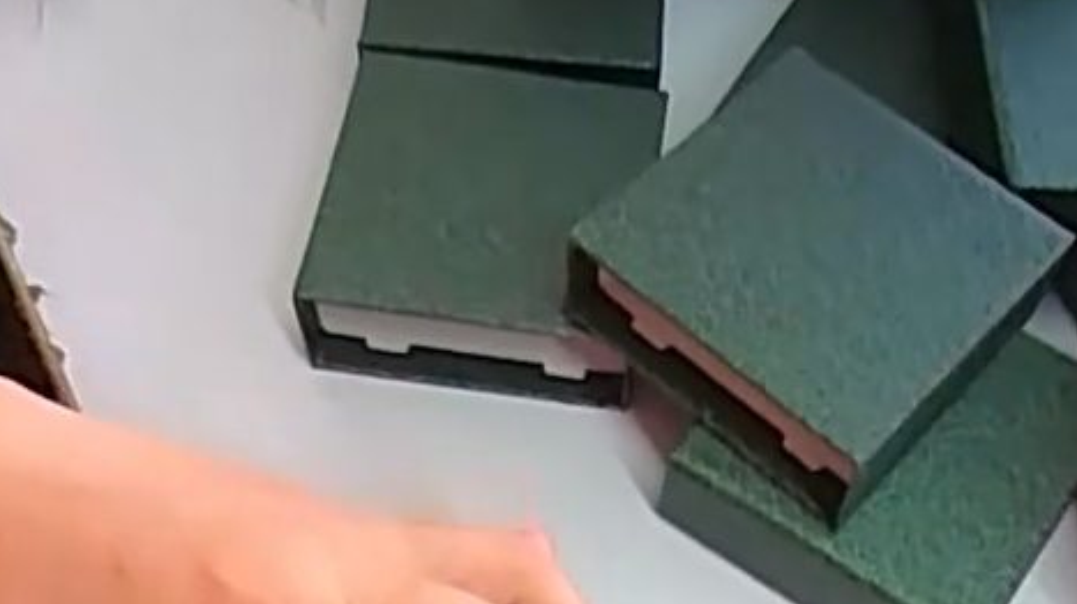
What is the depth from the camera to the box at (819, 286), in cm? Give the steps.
Edge pixels: (651, 163), (952, 402)
Real size parallel to the image plane ≈ 9.9 cm
Size in the image = sqrt((952 - 651)^2 + (402 - 163)^2) = 384 px
Focal length ≈ 1420 px
Depth = focal length * real size / size in the image = 1420 * 9.9 / 384 = 36.6 cm
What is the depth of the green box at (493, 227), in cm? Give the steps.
Edge pixels: (299, 322), (622, 367)
Real size parallel to the image plane ≈ 9.5 cm
Size in the image = sqrt((622 - 299)^2 + (367 - 322)^2) = 326 px
Depth = focal length * real size / size in the image = 1420 * 9.5 / 326 = 41.4 cm
